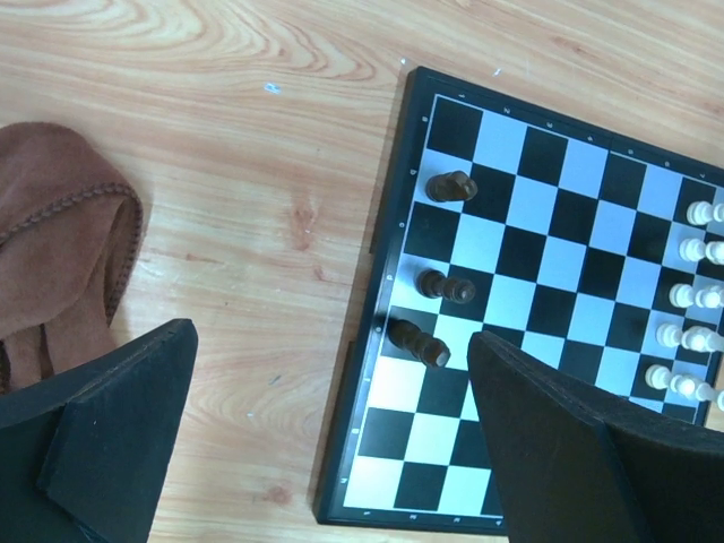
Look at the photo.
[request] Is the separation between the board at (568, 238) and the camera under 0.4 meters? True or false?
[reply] true
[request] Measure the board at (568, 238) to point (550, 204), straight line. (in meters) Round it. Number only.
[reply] 0.03
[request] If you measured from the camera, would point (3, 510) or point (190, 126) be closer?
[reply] point (3, 510)
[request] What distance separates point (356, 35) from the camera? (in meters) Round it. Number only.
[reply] 0.29
